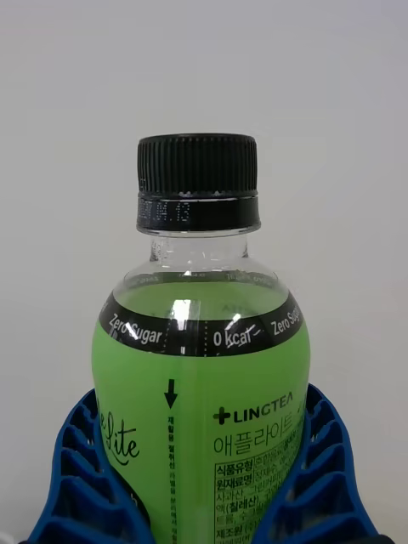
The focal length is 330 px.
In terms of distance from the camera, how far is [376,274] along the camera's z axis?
0.23 m

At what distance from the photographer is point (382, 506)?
0.818 feet

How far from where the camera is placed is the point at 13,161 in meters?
0.27

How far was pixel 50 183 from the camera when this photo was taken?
0.27m

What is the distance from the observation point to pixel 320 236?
8.97 inches

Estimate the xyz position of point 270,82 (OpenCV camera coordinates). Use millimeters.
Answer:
(46, -130, 226)

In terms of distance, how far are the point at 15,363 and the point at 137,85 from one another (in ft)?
0.85

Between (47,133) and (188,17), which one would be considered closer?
(188,17)

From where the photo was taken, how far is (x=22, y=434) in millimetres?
313

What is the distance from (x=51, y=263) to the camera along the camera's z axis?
0.911ft

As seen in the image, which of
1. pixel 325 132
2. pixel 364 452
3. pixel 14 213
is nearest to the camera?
pixel 325 132

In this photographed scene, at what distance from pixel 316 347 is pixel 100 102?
0.24m

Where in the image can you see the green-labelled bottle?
[200, 400]

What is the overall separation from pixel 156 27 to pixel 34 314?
0.25 m

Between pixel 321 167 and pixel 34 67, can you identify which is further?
pixel 34 67

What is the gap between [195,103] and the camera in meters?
0.24

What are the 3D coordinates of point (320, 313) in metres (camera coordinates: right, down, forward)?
(0.083, 0.029, 0.235)

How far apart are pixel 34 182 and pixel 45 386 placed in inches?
7.05
